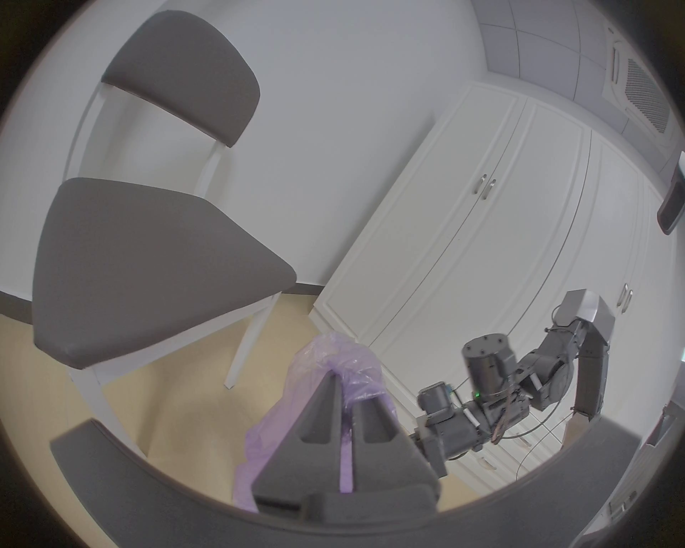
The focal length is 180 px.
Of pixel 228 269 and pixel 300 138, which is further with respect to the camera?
pixel 300 138

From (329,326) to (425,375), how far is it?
1.735 feet

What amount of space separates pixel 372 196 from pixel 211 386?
4.075 feet

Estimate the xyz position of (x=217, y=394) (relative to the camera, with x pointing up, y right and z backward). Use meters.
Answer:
(-0.347, -0.364, -0.413)

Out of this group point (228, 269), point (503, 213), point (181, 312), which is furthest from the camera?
point (503, 213)

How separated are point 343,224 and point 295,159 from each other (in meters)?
0.50

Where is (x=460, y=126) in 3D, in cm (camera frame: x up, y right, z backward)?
(75.2, 59.8, -68.7)

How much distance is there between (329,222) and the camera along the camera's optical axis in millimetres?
1041

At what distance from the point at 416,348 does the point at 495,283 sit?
1.333ft

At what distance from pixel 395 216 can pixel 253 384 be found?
2.947ft

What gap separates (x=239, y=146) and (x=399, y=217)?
2.382ft

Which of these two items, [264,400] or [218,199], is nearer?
[264,400]

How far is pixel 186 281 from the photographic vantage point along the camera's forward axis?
168 millimetres

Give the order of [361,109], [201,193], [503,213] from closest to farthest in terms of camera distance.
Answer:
[201,193]
[503,213]
[361,109]

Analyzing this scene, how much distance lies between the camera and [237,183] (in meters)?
0.60

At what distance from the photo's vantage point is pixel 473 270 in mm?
629

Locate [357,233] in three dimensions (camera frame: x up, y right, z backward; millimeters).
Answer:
(279, 96, -1261)

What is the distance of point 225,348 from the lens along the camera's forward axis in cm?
56.6

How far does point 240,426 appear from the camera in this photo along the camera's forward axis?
377 millimetres

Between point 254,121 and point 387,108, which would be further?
point 387,108

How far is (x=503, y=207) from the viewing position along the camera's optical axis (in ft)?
1.89

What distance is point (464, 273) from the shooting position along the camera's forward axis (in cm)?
64.8

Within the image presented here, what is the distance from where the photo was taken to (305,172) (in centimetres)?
76.2
